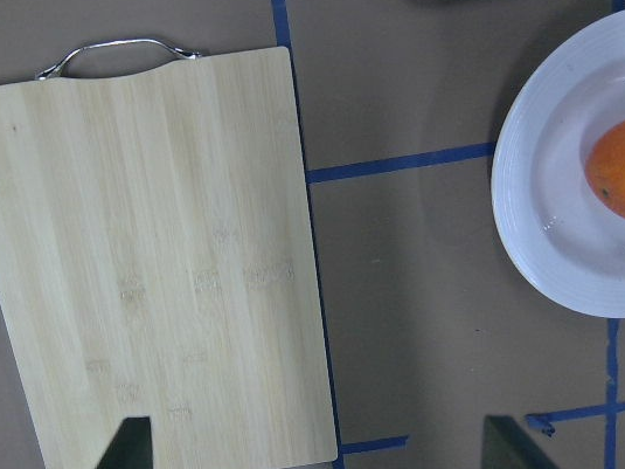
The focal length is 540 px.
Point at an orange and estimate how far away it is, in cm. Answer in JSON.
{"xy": [613, 164], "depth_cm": 36.5}
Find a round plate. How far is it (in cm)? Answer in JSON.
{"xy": [577, 252], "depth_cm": 41.5}
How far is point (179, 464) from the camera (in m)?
0.45
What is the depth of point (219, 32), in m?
0.38
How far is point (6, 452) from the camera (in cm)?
45.4
